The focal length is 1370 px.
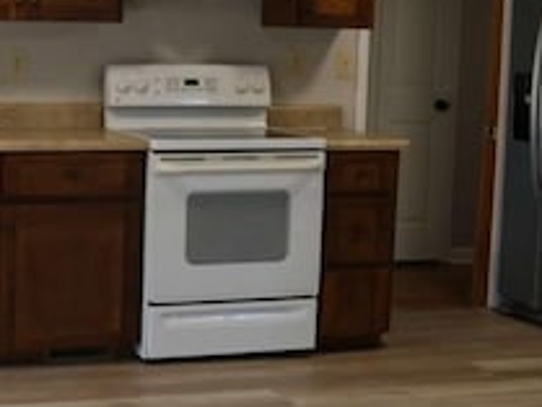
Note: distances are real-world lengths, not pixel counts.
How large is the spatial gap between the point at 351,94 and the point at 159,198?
139 centimetres

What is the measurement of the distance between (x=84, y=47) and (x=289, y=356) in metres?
1.55

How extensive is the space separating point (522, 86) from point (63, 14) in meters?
2.29

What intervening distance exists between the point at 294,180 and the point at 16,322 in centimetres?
125

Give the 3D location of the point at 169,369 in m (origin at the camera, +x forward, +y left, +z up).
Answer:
(5.32, 0.39, -0.64)

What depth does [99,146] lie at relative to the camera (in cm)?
525

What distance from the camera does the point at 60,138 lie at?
17.5ft

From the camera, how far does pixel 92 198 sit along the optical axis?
526cm

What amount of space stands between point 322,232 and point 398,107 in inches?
92.4

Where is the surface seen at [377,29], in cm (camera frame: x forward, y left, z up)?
(772, -57, 96)

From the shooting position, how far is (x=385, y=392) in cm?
520

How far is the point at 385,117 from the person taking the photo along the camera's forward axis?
7.84m

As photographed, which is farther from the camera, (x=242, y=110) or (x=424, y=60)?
(x=424, y=60)

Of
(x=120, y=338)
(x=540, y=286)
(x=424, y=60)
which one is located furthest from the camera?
(x=424, y=60)

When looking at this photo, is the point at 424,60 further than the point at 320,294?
Yes

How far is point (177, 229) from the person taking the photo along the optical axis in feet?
17.6

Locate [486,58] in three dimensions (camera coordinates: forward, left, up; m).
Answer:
(7.84, -1.17, 0.80)

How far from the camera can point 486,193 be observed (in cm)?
691

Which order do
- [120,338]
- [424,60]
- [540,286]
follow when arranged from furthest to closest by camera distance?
1. [424,60]
2. [540,286]
3. [120,338]

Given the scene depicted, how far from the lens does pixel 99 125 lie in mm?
5812

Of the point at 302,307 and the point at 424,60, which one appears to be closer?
the point at 302,307

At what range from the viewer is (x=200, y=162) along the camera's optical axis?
5.35 meters

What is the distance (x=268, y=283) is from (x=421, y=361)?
2.33ft
